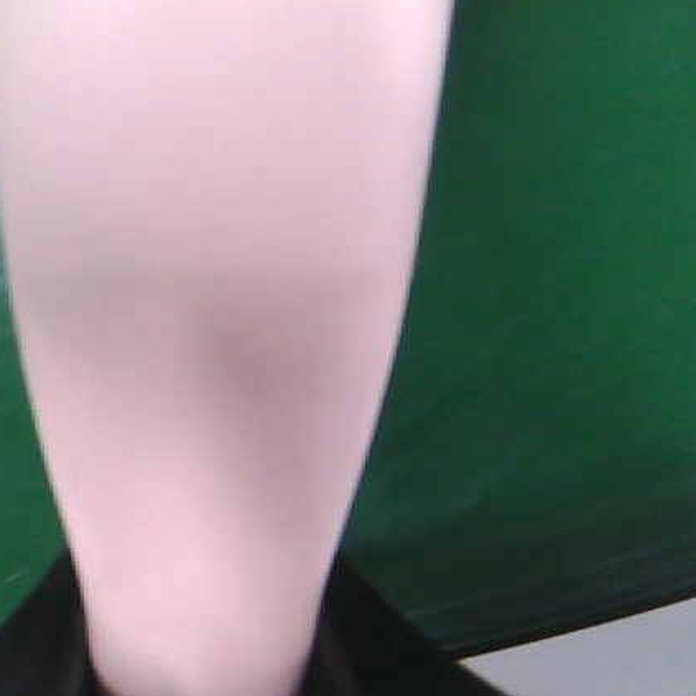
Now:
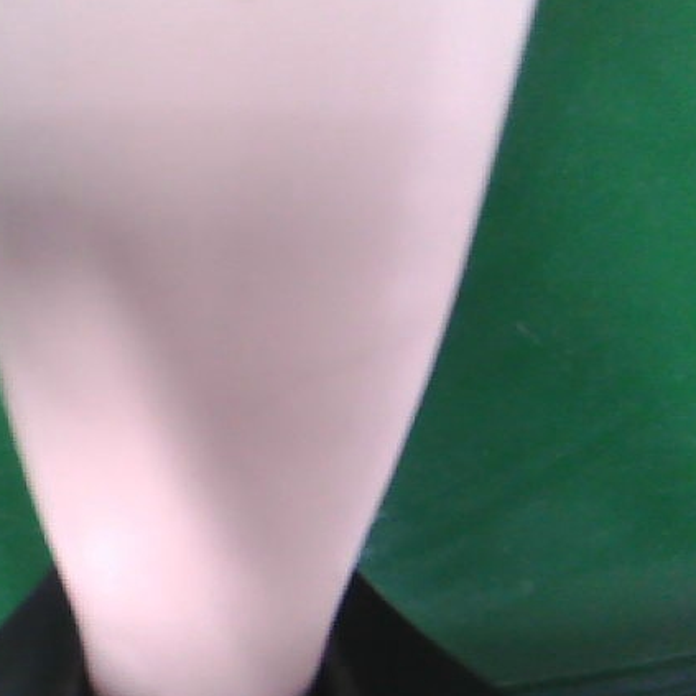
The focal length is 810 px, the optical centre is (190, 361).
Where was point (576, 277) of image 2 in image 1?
[471, 194]
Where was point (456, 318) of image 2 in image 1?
hidden
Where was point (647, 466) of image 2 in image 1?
[570, 356]
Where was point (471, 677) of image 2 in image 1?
on the gripper
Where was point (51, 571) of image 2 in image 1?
on the gripper
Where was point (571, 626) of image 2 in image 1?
[537, 518]
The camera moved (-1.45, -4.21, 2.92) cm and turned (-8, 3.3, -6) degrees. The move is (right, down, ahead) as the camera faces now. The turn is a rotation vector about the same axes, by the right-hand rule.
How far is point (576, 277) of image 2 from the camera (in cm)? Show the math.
Match in image 1: (471, 194)
Lens distortion: small
Corrected for the turn = (471, 194) rotated by (8, -3.3, 6) degrees = (451, 105)
Shift in y = 105 - 277 = -172 px
Pixels from centre = 105 - 361 = -256 px
Depth = (focal length · move down - pixels from centre · move ahead) / shift = (810 · (-4.21) - (-256) · 2.92) / (-172) = (-3410.1 - (-747.52)) / (-172) = -2662.58 / (-172) = 15.5 cm
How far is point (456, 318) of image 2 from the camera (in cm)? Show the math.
Match in image 1: hidden, so can't triangulate
Depth by eye ≈ 15.7 cm
